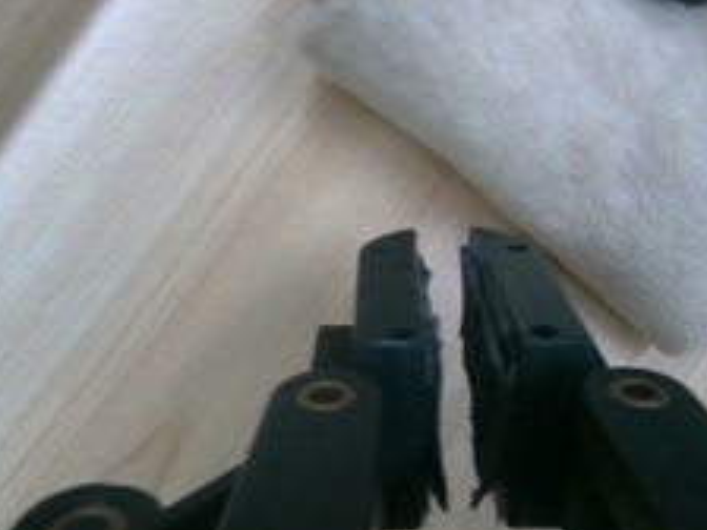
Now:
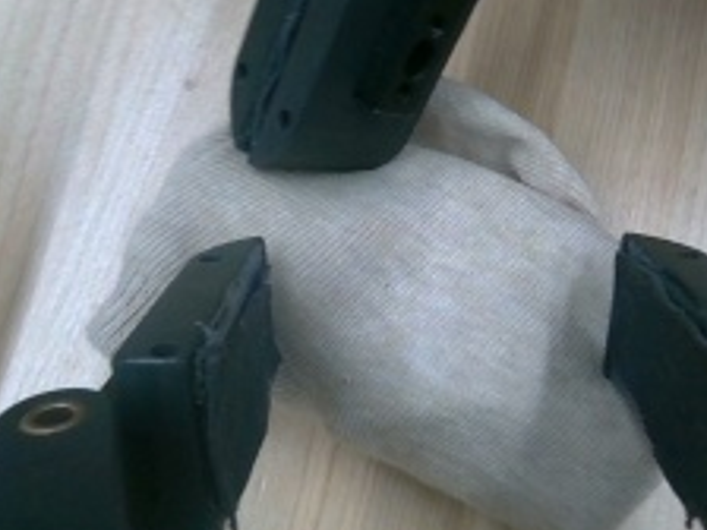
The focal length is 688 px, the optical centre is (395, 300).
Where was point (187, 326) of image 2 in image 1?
on the gripper
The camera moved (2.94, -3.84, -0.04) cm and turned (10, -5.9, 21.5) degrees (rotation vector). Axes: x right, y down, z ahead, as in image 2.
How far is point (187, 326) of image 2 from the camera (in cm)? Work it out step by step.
In image 1: it moves with the camera, so can't triangulate
Depth by eye: about 7.5 cm
